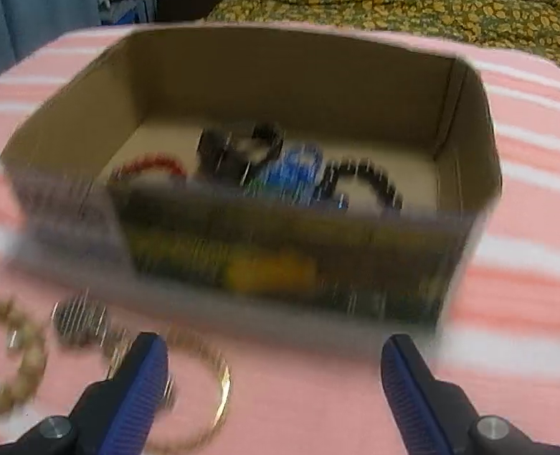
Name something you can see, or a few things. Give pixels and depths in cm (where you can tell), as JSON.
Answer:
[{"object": "black bead bracelet", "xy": [373, 177]}, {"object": "red bead bracelet", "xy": [151, 166]}, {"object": "beige bead bracelet", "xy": [29, 357]}, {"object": "gold bangle", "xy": [220, 387]}, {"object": "orange-flowered cover", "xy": [394, 1], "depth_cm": 158.0}, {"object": "silver charm", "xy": [76, 316], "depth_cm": 20.6}]

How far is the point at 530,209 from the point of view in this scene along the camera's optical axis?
0.897ft

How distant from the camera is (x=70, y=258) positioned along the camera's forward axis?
9.32 inches

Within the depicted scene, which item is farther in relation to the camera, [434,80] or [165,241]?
[434,80]

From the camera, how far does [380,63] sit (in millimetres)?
287

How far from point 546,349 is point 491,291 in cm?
4.7

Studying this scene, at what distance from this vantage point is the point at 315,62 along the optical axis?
0.975 feet

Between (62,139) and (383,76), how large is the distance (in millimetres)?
225

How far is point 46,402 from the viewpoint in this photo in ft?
0.577

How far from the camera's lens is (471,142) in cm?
23.8

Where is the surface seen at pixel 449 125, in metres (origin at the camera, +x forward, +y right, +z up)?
(0.295, 0.123, 0.073)

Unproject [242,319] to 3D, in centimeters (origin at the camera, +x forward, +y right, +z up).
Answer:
(21.5, -1.9, -4.6)

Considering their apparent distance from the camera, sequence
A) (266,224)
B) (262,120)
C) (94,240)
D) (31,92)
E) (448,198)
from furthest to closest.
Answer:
(31,92)
(262,120)
(448,198)
(94,240)
(266,224)

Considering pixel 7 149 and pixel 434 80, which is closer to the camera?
pixel 7 149

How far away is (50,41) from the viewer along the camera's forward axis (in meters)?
1.409

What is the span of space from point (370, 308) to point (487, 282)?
8.0 cm

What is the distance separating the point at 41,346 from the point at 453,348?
207 millimetres

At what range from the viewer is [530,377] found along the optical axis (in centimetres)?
18.3
